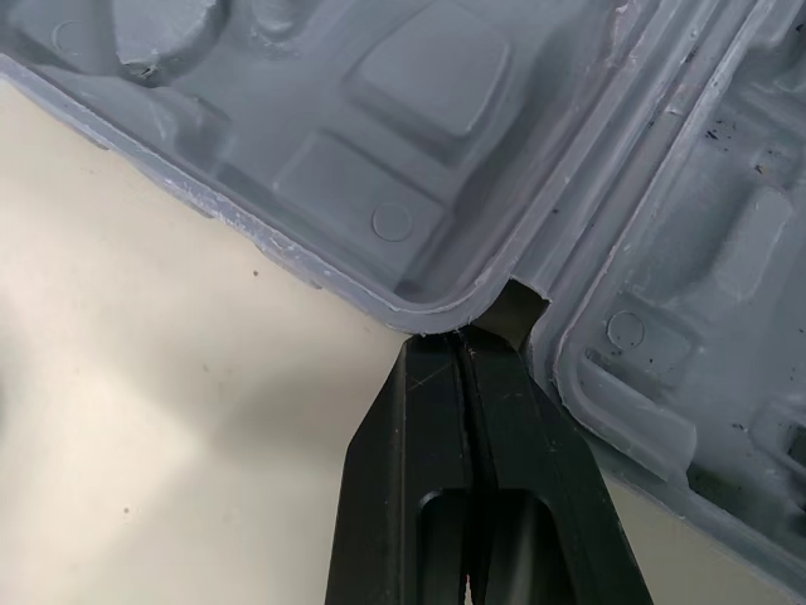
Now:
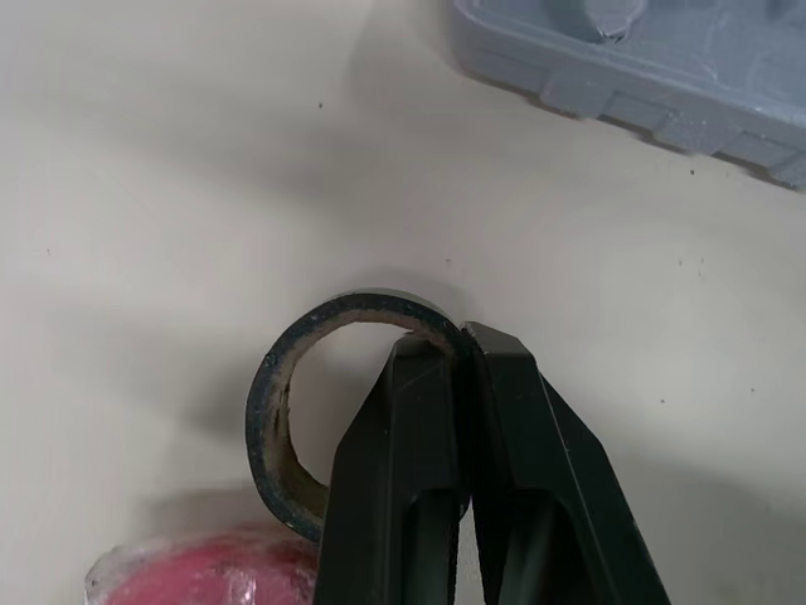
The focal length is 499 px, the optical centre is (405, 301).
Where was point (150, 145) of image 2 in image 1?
out of view
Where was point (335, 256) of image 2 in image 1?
out of view
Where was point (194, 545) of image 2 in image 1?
out of view
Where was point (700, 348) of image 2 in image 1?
[161, 442]
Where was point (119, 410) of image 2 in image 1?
out of view
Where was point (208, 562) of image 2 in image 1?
out of view
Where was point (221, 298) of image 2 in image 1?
out of view
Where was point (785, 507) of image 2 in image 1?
out of view
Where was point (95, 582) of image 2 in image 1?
out of view
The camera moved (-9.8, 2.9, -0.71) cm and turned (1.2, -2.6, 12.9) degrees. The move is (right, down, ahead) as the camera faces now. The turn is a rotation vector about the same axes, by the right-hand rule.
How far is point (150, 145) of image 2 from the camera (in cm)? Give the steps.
Same point in image 1: out of view, so can't triangulate
Estimated depth ≈ 11.4 cm
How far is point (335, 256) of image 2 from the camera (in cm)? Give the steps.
Same point in image 1: out of view, so can't triangulate
Estimated depth ≈ 10.8 cm
